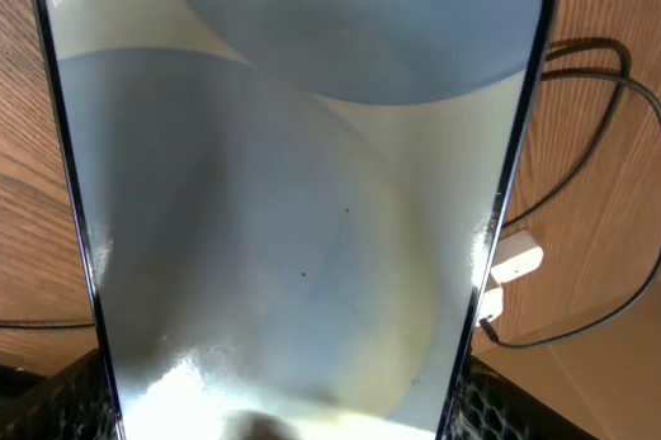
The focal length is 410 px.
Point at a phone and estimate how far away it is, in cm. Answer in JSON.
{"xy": [292, 131], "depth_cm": 6.6}
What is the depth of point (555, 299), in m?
0.626
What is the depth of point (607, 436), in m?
0.624
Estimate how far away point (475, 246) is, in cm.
7.4
